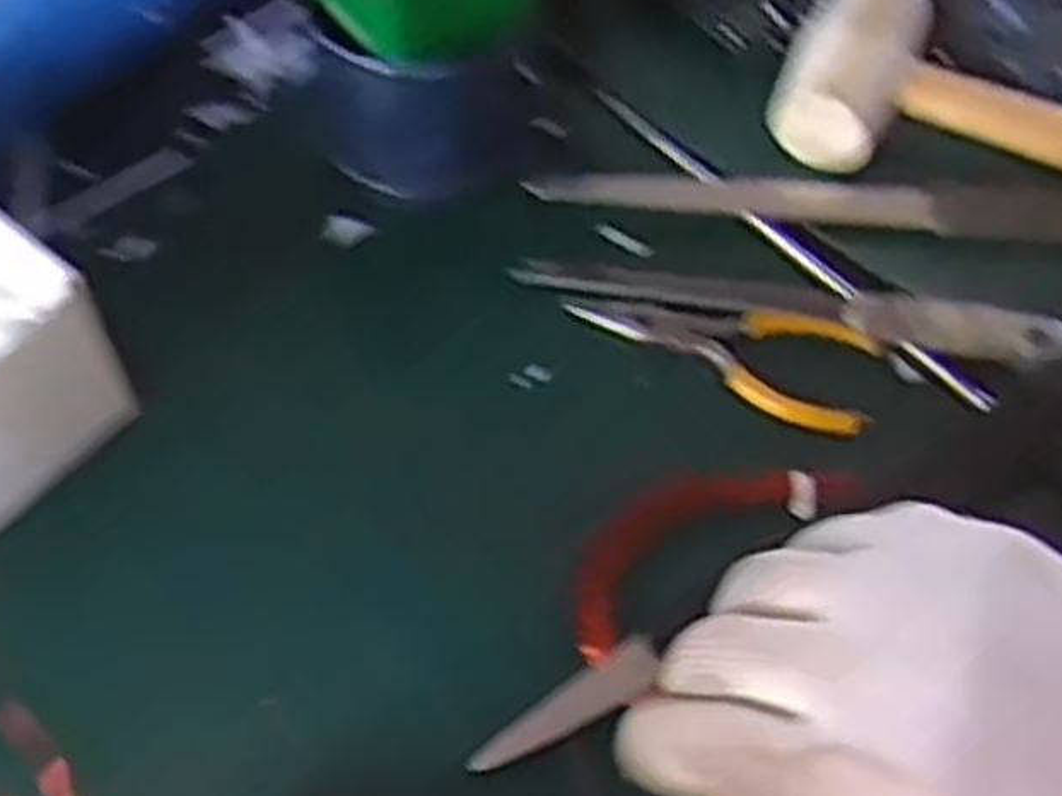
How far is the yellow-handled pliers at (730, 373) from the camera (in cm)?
50.7
